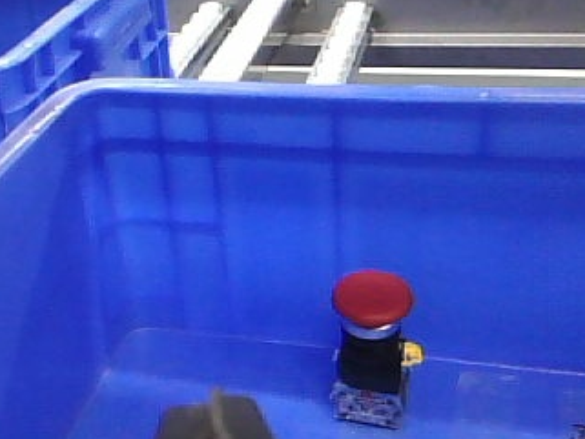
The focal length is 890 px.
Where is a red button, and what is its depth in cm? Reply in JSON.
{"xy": [370, 297], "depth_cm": 41.4}
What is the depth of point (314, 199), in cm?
44.6
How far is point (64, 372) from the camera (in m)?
0.452
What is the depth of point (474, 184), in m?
0.418
